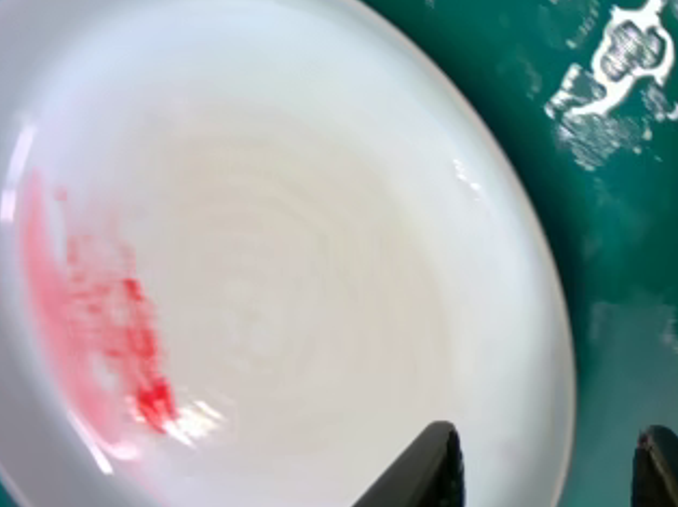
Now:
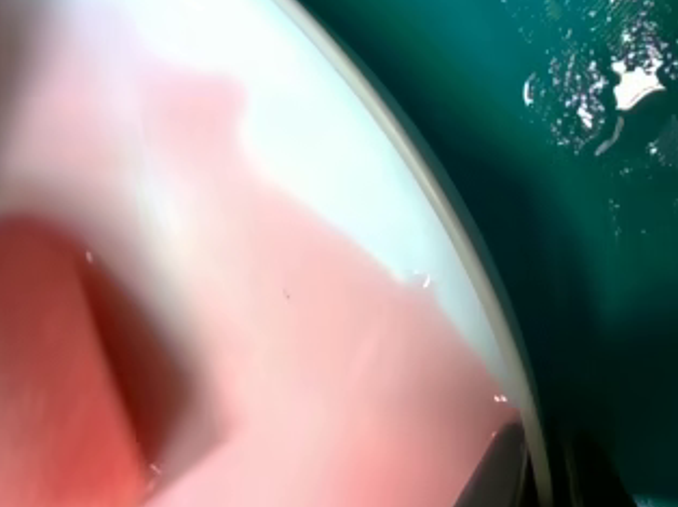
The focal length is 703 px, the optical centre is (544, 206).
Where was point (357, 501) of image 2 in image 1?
[432, 344]
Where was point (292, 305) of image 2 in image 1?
[380, 224]
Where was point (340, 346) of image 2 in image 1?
[412, 244]
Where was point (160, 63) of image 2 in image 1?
[289, 87]
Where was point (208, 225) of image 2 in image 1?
[324, 182]
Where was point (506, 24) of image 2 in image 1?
[488, 38]
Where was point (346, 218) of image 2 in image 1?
[409, 163]
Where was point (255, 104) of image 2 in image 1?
[349, 103]
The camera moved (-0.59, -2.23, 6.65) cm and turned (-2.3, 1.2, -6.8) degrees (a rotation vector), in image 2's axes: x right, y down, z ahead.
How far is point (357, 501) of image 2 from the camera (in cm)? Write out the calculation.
Match in image 1: (432, 344)
Lens distortion: small
Without the rotation = (432, 344) rotated by (2.3, -1.2, 6.8) degrees = (404, 300)
Disparity in y = 300 - 501 = -201 px
Pixels from centre = 300 - 206 = 94 px
Depth = (focal length * move down - pixels from centre * move ahead) / disparity = (703 * (-2.23) - 94 * 6.65) / (-201) = (-1567.69 - 625.1) / (-201) = -2192.79 / (-201) = 10.9 cm
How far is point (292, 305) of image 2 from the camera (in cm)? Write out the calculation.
Match in image 1: (380, 224)
Lens distortion: small
Without the rotation = (380, 224) rotated by (2.3, -1.2, 6.8) degrees = (365, 175)
Disparity in y = 175 - 305 = -130 px
Pixels from centre = 175 - 206 = -31 px
Depth = (focal length * move down - pixels from centre * move ahead) / disparity = (703 * (-2.23) - (-31) * 6.65) / (-130) = (-1567.69 - (-206.15)) / (-130) = -1361.54 / (-130) = 10.5 cm
